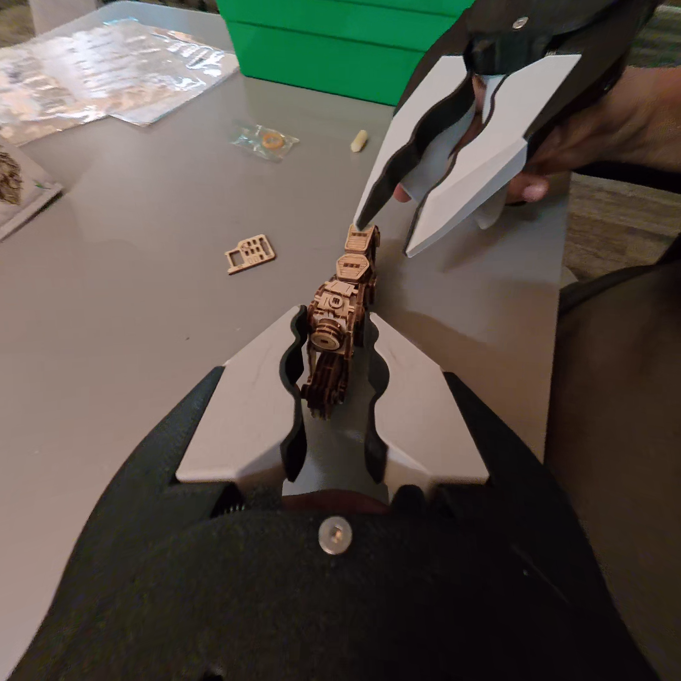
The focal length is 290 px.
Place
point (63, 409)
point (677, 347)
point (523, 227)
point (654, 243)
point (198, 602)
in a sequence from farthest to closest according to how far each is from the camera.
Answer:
point (654, 243)
point (523, 227)
point (63, 409)
point (677, 347)
point (198, 602)

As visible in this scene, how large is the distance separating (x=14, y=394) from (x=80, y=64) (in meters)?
0.482

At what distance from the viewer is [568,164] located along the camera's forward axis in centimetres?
19.8

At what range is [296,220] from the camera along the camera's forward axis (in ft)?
0.805

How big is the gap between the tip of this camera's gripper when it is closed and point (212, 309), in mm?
105

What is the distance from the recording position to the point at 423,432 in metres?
0.074

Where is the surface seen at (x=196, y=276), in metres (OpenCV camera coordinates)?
(-0.110, -0.049, 0.218)

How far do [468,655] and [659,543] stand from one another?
13.6 cm

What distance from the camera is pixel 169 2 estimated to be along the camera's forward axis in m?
2.443

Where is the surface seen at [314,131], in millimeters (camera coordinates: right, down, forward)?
(-28, -224, 307)

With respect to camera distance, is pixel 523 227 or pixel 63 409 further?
pixel 523 227

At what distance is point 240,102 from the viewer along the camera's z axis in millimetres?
337

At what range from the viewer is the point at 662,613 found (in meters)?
0.104

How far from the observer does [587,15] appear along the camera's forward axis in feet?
0.391

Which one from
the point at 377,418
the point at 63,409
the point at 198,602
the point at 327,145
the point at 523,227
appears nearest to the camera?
the point at 198,602

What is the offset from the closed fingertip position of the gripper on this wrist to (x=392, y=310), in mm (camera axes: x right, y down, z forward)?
(37, -7, 50)

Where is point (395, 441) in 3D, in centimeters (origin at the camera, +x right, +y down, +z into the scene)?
(1.4, 2.5, 7.1)

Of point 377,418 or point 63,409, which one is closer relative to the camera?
point 377,418

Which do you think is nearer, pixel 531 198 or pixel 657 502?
pixel 657 502

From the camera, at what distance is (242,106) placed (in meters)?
0.333

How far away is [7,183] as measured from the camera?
9.23 inches

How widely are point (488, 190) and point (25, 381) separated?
289mm

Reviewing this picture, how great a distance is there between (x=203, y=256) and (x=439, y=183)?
0.181 metres

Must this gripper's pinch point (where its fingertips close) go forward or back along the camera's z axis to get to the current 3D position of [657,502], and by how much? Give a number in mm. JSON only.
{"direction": "back", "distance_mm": 34}

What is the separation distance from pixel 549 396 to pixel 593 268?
1362 mm

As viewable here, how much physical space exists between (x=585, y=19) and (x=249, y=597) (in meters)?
0.222

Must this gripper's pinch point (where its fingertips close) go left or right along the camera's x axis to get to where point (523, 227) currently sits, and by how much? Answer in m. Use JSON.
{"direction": "right", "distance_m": 0.153}
